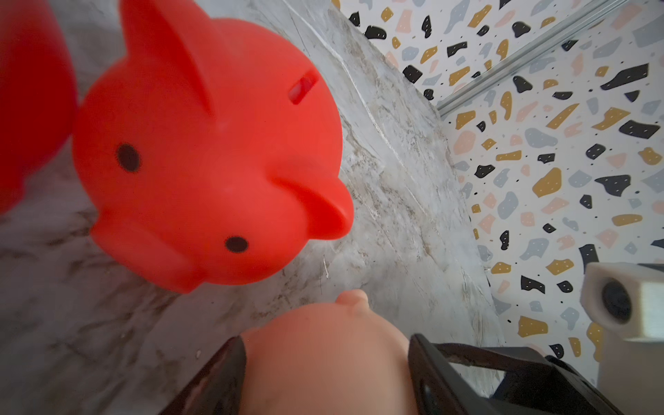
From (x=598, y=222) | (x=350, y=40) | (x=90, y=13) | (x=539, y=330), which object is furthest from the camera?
(x=539, y=330)

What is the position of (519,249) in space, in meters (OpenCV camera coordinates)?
(0.436, 0.072, 0.531)

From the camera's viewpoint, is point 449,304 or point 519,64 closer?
point 449,304

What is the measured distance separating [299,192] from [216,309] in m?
0.10

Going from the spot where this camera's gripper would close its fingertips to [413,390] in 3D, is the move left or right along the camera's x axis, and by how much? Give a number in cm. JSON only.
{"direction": "right", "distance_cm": 3.2}

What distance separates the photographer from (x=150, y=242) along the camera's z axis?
75 millimetres

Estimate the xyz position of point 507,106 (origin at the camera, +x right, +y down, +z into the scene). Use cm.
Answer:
(44.5, -25.4, 58.0)

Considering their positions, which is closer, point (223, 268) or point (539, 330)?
point (223, 268)

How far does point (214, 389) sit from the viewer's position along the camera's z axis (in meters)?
0.07

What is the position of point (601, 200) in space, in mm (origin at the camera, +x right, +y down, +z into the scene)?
(534, -28, 455)

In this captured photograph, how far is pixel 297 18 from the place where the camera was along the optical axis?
294 mm

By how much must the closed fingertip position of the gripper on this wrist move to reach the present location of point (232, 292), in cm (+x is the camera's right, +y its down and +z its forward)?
(-6.1, -0.5, 5.4)

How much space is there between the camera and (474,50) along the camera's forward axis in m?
0.53

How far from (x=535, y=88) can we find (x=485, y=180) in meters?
0.22

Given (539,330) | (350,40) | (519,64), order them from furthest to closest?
(519,64)
(539,330)
(350,40)

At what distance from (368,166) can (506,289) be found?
0.48 m

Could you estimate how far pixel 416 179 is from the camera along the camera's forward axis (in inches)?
16.10

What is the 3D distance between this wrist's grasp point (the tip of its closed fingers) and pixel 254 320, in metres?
0.08

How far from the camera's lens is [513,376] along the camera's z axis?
0.15 m

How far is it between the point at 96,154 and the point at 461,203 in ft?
2.01

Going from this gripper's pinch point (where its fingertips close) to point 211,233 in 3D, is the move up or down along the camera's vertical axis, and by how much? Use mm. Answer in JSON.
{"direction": "up", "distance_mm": 45}

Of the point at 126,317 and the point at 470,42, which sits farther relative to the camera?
the point at 470,42

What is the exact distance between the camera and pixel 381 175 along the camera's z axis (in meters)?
0.33

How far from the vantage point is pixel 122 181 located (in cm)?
6.8

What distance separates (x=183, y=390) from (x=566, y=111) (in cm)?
75.5

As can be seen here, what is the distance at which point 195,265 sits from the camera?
0.08m

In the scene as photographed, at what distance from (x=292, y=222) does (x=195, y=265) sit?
0.120 feet
